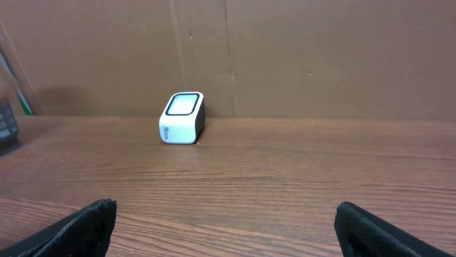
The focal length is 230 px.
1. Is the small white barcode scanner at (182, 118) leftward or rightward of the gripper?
left
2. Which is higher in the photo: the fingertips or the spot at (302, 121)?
the spot at (302, 121)
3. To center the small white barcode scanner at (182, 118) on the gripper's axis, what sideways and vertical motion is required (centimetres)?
10.0 left, 12.7 down
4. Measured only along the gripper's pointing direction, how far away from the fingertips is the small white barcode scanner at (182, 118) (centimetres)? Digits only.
41.0
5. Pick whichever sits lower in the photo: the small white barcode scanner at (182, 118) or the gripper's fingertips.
the gripper's fingertips
